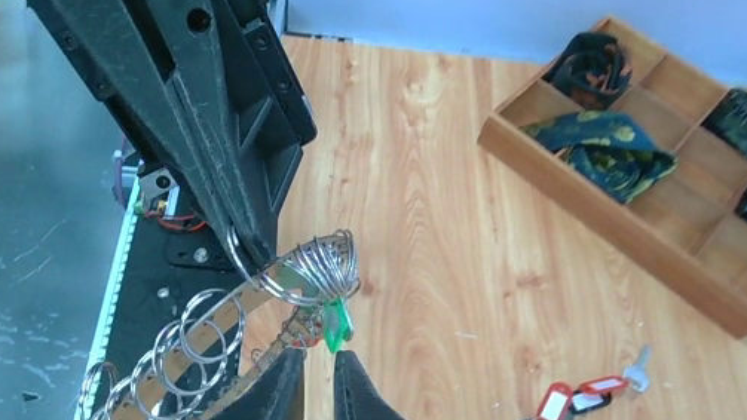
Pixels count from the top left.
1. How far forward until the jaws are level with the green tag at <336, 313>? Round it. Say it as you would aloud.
three centimetres
